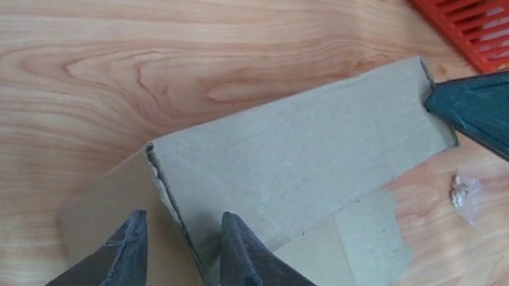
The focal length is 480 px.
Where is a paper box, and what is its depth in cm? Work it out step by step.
Location: (280, 162)
Edge pixels: (222, 118), (292, 240)
Span in the image = √((292 - 222)² + (240 - 118)²) = 141 px
Physical span ≈ 4.8 cm
Depth = focal length · physical span / span in the image = 480 · 4.8 / 141 = 16.3 cm
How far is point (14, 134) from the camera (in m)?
0.214
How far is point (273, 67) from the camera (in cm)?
31.5
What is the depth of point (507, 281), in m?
0.445
